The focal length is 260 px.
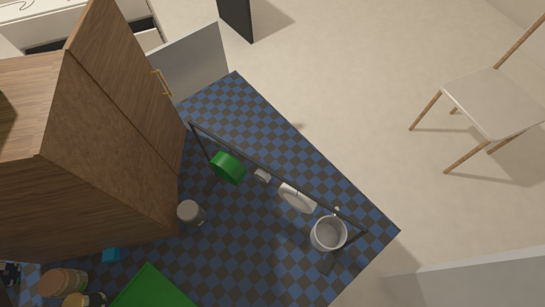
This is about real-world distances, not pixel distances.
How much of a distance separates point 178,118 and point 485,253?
185.6 cm

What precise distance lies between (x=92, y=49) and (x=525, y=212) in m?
2.336

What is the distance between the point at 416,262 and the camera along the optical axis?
59.06 inches

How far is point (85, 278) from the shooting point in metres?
0.894

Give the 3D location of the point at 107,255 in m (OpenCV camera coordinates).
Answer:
(-0.581, 0.359, 0.910)

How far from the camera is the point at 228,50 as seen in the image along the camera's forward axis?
7.782 ft

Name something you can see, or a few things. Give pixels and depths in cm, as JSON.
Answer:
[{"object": "block", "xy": [111, 254], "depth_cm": 91.0}, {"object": "mug", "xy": [328, 233], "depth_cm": 71.7}]

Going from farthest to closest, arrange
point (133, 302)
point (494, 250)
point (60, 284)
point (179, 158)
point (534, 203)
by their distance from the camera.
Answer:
point (534, 203)
point (494, 250)
point (179, 158)
point (133, 302)
point (60, 284)

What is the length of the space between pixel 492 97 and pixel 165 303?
1.920 metres

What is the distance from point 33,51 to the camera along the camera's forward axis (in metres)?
1.590

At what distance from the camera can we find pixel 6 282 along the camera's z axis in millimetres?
876

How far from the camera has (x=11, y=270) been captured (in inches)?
35.46

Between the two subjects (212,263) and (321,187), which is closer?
(212,263)

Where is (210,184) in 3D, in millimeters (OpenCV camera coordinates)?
(-254, 126, 1059)

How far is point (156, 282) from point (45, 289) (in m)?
0.310

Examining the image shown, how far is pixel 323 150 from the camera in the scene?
186.3 cm

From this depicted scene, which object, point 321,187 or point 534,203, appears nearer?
point 321,187

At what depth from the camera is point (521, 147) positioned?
6.043ft
